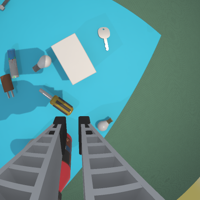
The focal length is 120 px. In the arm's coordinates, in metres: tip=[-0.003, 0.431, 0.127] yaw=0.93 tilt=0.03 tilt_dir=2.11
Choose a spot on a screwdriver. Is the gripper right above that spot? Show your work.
Screwdriver: pixel (58, 103)
Going straight down, the gripper lands at: (75, 90)
Error right in the image ≈ -0.034 m
Error up in the image ≈ -0.022 m
Image right, in the arm's axes = (cos(yaw), sin(yaw)) = (cos(0.93), sin(0.93)) = (0.598, 0.802)
Image up, in the arm's axes = (-sin(yaw), cos(yaw)) = (-0.802, 0.598)
Move = error right · image right + error up · image up = -0.034 · (0.598, 0.802) + (-0.022) · (-0.802, 0.598) = (-0.003, -0.040) m
New position = tip + move = (-0.003, 0.431) + (-0.003, -0.040) = (-0.006, 0.391) m
Length of the move = √((-0.003)² + (-0.040)²) = 0.040 m
Lined up (within 0.02 m)? 0.040 ≥ 0.02, so no
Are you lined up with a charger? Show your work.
Charger: pixel (7, 84)
Going straight down, the gripper lands at: (75, 90)
Error right in the image ≈ -0.151 m
Error up in the image ≈ 0.021 m
Image right, in the arm's axes = (cos(yaw), sin(yaw)) = (cos(0.93), sin(0.93)) = (0.598, 0.802)
Image up, in the arm's axes = (-sin(yaw), cos(yaw)) = (-0.802, 0.598)
Move = error right · image right + error up · image up = -0.151 · (0.598, 0.802) + 0.021 · (-0.802, 0.598) = (-0.107, -0.109) m
New position = tip + move = (-0.003, 0.431) + (-0.107, -0.109) = (-0.110, 0.322) m
Length of the move = √((-0.107)² + (-0.109)²) = 0.153 m
Lined up (within 0.02 m)? 0.153 ≥ 0.02, so no
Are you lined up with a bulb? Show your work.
Bulb: pixel (42, 63)
Going straight down, the gripper lands at: (75, 90)
Error right in the image ≈ -0.063 m
Error up in the image ≈ 0.061 m
Image right, in the arm's axes = (cos(yaw), sin(yaw)) = (cos(0.93), sin(0.93)) = (0.598, 0.802)
Image up, in the arm's axes = (-sin(yaw), cos(yaw)) = (-0.802, 0.598)
Move = error right · image right + error up · image up = -0.063 · (0.598, 0.802) + 0.061 · (-0.802, 0.598) = (-0.087, -0.014) m
New position = tip + move = (-0.003, 0.431) + (-0.087, -0.014) = (-0.090, 0.417) m
Length of the move = √((-0.087)² + (-0.014)²) = 0.088 m
Lined up (within 0.02 m)? 0.088 ≥ 0.02, so no
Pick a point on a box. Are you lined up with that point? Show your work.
Box: pixel (73, 59)
Going straight down, the gripper lands at: (75, 90)
Error right in the image ≈ 0.000 m
Error up in the image ≈ 0.064 m
Image right, in the arm's axes = (cos(yaw), sin(yaw)) = (cos(0.93), sin(0.93)) = (0.598, 0.802)
Image up, in the arm's axes = (-sin(yaw), cos(yaw)) = (-0.802, 0.598)
Move = error right · image right + error up · image up = 0.000 · (0.598, 0.802) + 0.064 · (-0.802, 0.598) = (-0.051, 0.038) m
New position = tip + move = (-0.003, 0.431) + (-0.051, 0.038) = (-0.054, 0.469) m
Length of the move = √((-0.051)² + 0.038²) = 0.064 m
Lined up (within 0.02 m)? 0.064 ≥ 0.02, so no
